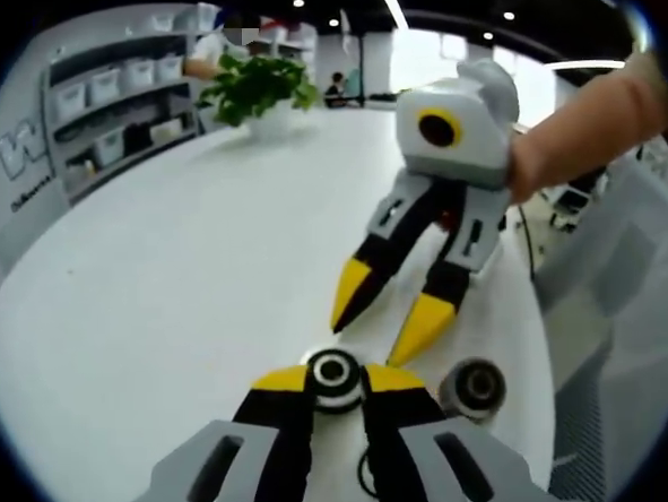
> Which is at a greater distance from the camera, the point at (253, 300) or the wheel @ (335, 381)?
The point at (253, 300).
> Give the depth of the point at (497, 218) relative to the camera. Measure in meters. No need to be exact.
Approximately 0.12 m.
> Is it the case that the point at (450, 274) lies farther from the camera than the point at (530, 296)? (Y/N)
N.
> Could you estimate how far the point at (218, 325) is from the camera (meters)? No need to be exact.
Approximately 0.16 m.
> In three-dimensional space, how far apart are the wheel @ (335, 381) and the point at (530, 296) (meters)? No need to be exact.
Approximately 0.20 m.
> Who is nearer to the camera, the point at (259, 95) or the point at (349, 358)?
The point at (349, 358).
